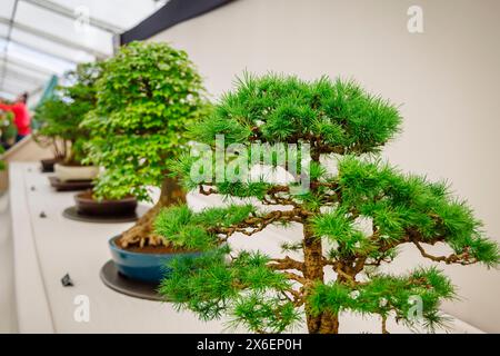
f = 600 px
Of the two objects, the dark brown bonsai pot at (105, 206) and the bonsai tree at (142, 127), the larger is the bonsai tree.
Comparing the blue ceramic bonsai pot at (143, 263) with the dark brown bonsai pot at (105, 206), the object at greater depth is the dark brown bonsai pot.
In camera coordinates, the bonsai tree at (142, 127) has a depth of 2.3 metres.
